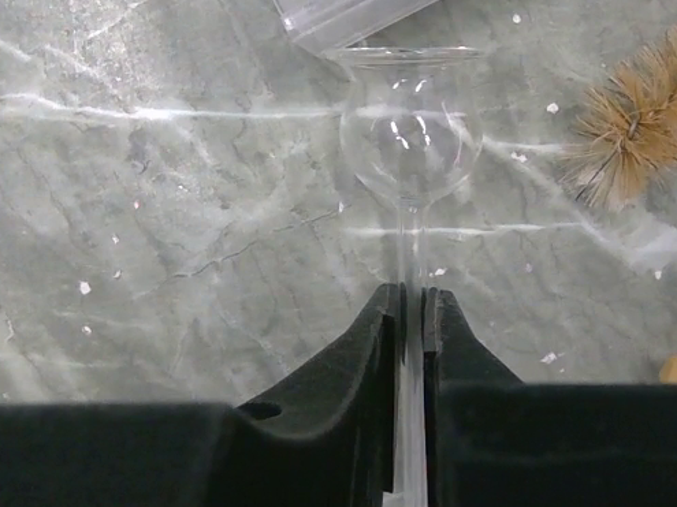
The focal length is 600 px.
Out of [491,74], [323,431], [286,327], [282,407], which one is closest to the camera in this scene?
[323,431]

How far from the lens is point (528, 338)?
5.97 inches

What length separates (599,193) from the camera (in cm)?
14.1

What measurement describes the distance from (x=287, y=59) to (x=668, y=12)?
0.303 ft

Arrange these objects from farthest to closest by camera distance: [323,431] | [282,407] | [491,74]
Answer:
[491,74] → [282,407] → [323,431]

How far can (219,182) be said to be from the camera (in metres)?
0.152

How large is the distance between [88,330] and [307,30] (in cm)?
9.4

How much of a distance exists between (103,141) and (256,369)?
2.68 inches

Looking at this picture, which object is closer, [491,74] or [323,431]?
[323,431]

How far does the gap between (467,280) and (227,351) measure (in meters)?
0.065

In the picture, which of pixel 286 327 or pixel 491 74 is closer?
pixel 491 74

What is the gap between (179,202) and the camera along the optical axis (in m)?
0.154

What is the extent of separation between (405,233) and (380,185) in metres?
0.014

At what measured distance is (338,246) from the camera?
0.152 meters

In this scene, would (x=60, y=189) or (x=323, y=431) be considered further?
(x=60, y=189)

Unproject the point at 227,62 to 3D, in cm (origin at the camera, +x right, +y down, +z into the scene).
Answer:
(-2.6, -4.5, 14.5)

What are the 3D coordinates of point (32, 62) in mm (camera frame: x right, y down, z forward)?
(-71, -45, 151)

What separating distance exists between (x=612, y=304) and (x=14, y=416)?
0.141 m

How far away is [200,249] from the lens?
157 mm

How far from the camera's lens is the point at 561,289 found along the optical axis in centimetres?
14.8

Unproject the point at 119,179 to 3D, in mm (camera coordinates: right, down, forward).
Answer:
(-52, -18, 155)

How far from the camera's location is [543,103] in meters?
0.137

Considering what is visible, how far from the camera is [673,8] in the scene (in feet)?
0.421
